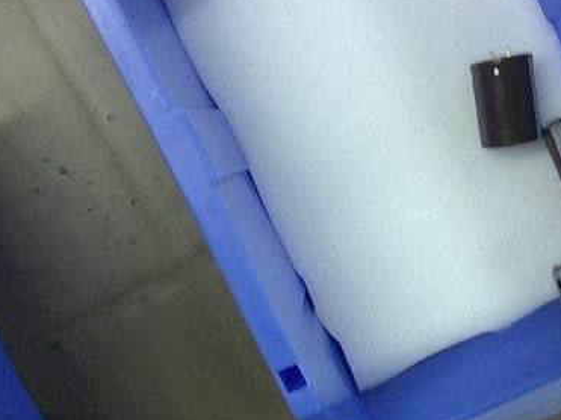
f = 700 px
distance from camera to pixel x=262, y=210: 35.7 centimetres
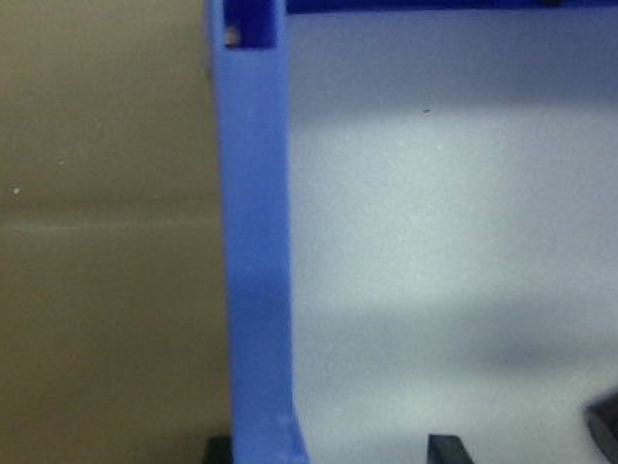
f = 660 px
distance from camera to pixel x=176, y=321: 23.4 centimetres
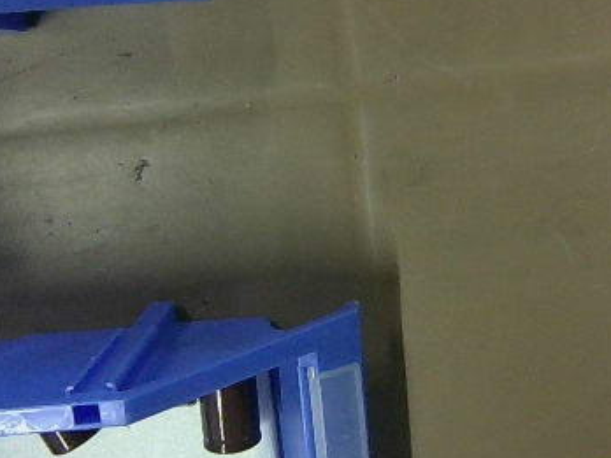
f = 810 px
distance from camera to pixel x=385, y=23: 42.3 centimetres
